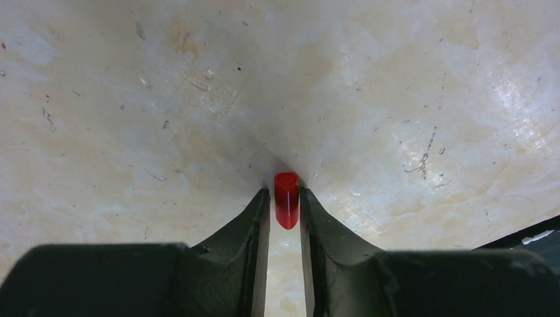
Which object, the red pen cap located at (287, 195) or pixel (59, 298), has more distance to the camera?
The red pen cap located at (287, 195)
Which one's nearer, pixel (424, 156) or pixel (194, 56)?
Pixel (194, 56)
Determine whether pixel (541, 199) is positioned farther from the camera than pixel (289, 109). True or false?
True
Depth check: is pixel (333, 17) in front of pixel (483, 116) from the camera's point of view? True or false?
True
The red pen cap located at (287, 195) and pixel (333, 17): distance?
0.080 metres
